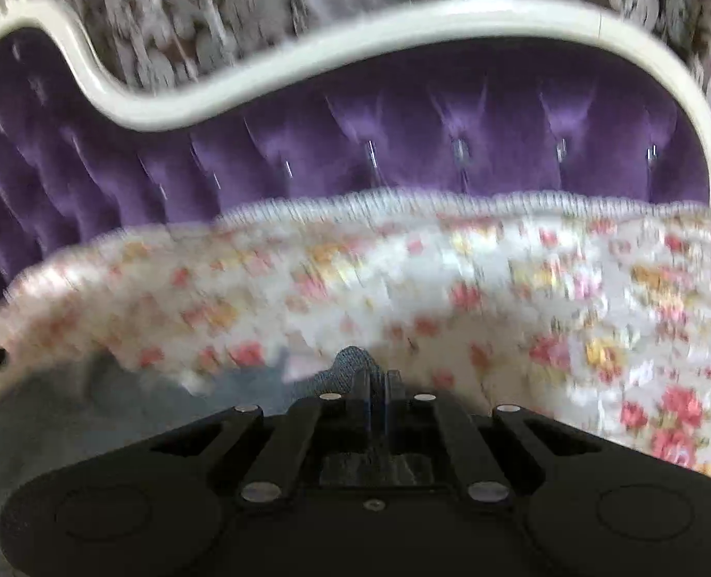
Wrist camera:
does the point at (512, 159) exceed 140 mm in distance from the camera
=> yes
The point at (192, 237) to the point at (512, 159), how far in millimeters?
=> around 330 mm
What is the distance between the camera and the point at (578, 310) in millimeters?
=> around 202 mm
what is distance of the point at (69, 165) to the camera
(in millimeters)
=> around 439 mm
